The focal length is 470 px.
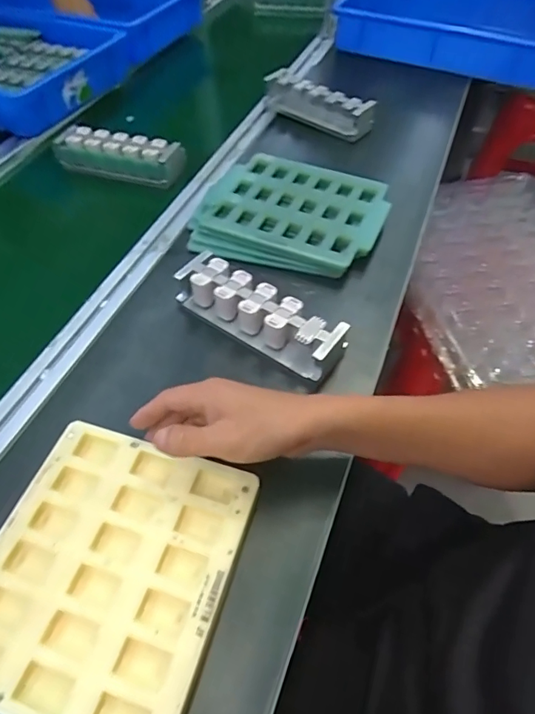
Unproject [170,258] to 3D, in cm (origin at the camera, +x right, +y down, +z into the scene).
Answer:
(-12.3, -12.5, 59.1)

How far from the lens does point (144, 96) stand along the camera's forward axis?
1042mm

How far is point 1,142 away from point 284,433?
2.475 feet

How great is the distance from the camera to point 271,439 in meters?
0.35

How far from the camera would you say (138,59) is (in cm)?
96.2

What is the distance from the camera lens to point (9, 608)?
1.085 feet

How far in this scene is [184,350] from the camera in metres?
0.51

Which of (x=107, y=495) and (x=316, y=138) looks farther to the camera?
(x=316, y=138)

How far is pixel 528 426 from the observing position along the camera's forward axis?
34.1 cm

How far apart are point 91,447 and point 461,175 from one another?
2187 mm

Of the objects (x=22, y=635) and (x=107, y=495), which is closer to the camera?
(x=22, y=635)

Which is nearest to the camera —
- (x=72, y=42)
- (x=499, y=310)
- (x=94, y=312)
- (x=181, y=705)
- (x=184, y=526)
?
(x=181, y=705)

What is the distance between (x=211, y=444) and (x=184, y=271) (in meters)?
0.23

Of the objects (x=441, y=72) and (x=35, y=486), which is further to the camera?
(x=441, y=72)

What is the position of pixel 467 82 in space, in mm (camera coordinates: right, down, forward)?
(393, -539, 915)

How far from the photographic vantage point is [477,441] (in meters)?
0.35

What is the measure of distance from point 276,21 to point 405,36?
0.49m

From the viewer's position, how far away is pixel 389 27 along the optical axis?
885 millimetres

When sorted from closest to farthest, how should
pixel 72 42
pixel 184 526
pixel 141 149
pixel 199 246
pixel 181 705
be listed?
pixel 181 705 → pixel 184 526 → pixel 199 246 → pixel 141 149 → pixel 72 42

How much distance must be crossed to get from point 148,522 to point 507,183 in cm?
100.5

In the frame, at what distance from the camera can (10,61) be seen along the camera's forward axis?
0.87 meters

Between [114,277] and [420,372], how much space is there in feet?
1.75

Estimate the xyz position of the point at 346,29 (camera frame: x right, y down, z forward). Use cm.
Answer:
(15.9, -65.7, 93.3)
